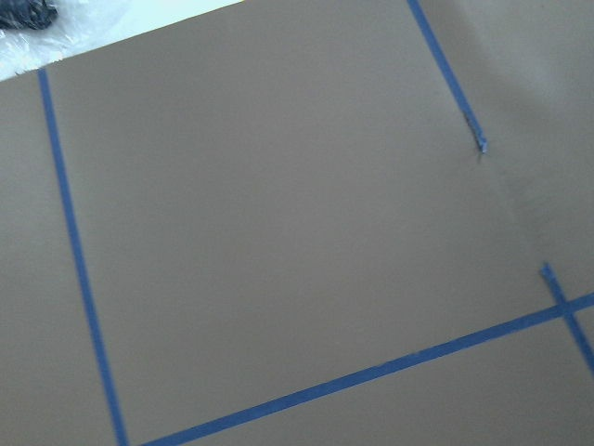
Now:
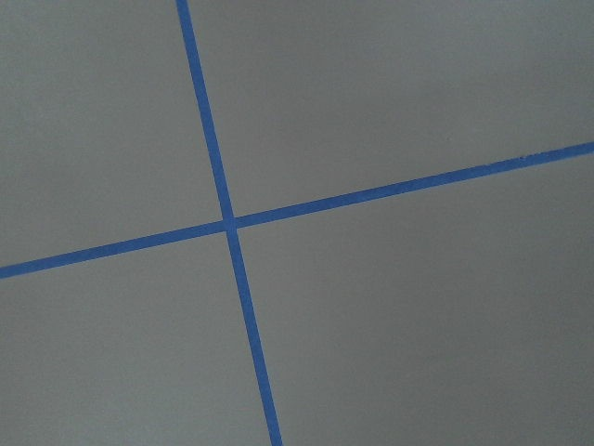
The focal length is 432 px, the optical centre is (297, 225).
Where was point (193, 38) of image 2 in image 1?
[86, 271]
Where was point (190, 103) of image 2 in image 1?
[82, 332]
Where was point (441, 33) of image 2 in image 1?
[313, 240]
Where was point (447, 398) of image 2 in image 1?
out of view
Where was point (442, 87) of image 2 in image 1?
[319, 291]
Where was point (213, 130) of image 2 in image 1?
[102, 357]
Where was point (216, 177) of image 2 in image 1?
[105, 405]
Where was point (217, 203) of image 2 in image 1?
[106, 432]
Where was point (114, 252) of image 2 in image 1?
out of view
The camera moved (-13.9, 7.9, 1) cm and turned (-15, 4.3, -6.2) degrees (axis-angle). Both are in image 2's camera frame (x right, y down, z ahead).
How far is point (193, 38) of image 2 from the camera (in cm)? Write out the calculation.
In image 1: (86, 271)
Lens distortion: small
With the camera's turn undone = (86, 271) rotated by (15, -4.3, 6.2) degrees = (43, 131)
Disparity in x = 43 − 193 = -150 px
Pixels from centre = 43 − 297 = -254 px
Depth = (focal length × move right − pixels from centre × move ahead) ÷ disparity = (432 × (-13.9) − (-254) × 1) ÷ (-150) = (-6004.8 − (-254)) ÷ (-150) = -5750.8 ÷ (-150) = 38.3 cm
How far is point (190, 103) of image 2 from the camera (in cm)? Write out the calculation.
In image 1: (82, 332)
Lens distortion: small
With the camera's turn undone = (82, 332) rotated by (15, -4.3, 6.2) degrees = (41, 193)
Disparity in x = 41 − 190 = -149 px
Pixels from centre = 41 − 297 = -256 px
Depth = (focal length × move right − pixels from centre × move ahead) ÷ disparity = (432 × (-13.9) − (-256) × 1) ÷ (-149) = (-6004.8 − (-256)) ÷ (-149) = -5748.8 ÷ (-149) = 38.6 cm
